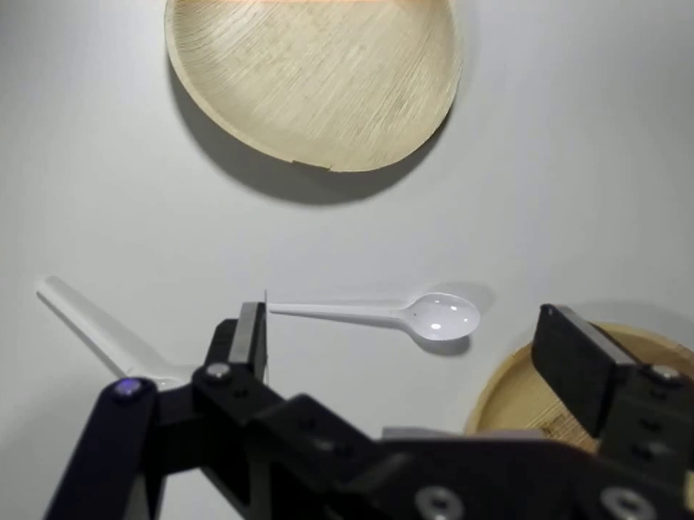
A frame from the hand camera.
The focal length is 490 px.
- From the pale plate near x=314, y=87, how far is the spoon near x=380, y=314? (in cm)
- 20.0 cm
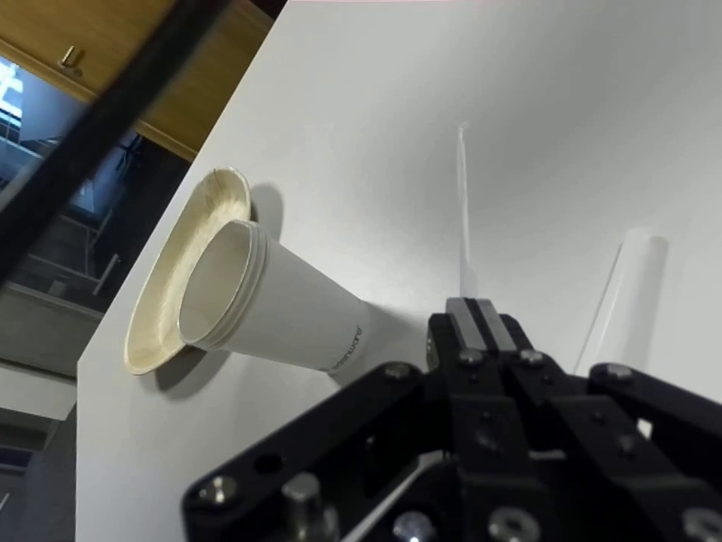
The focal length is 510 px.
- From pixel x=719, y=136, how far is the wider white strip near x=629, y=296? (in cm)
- 7.7 cm
